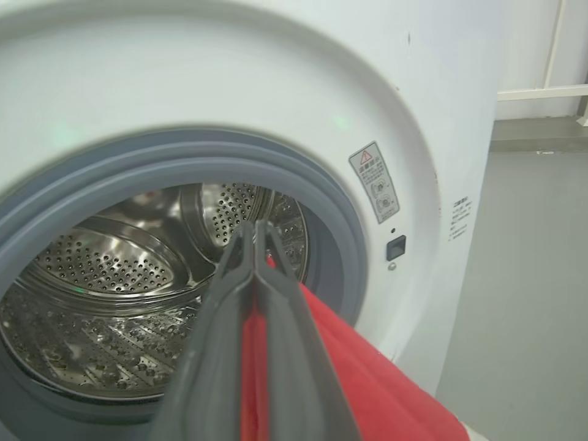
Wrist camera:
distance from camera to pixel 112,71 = 4.9 in
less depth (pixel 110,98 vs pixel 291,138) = Pixel 110,98
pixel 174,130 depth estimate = 6.0 in
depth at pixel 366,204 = 9.5 in
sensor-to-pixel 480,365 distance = 27.3 in
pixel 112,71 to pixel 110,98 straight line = 0.5 in
